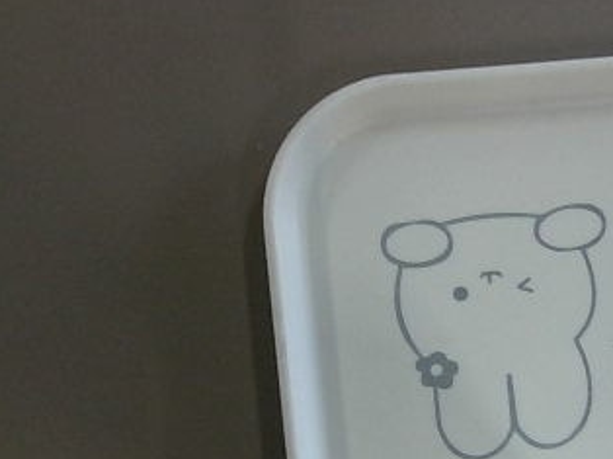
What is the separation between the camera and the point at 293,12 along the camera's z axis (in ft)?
0.79

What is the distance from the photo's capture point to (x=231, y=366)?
0.23 m

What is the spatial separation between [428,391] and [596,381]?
45mm

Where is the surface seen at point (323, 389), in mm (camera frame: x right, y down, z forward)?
(4, 41, 231)

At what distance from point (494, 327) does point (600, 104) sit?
0.07 m

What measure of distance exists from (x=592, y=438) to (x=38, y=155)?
6.30 inches

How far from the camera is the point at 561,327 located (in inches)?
9.21

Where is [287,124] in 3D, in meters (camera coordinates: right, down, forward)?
(-0.005, -0.027, 0.238)

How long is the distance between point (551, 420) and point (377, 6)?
11.8 cm

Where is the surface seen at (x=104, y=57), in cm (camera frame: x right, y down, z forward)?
(-5.1, -4.4, 23.8)

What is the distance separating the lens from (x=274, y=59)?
23.9 centimetres

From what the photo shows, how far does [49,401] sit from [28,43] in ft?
0.29

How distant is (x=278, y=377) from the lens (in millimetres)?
233

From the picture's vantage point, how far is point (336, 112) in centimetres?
22.8

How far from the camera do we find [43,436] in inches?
9.15

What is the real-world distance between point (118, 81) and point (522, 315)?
120 mm

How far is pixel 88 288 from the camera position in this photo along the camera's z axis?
0.23m

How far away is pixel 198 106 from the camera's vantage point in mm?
238
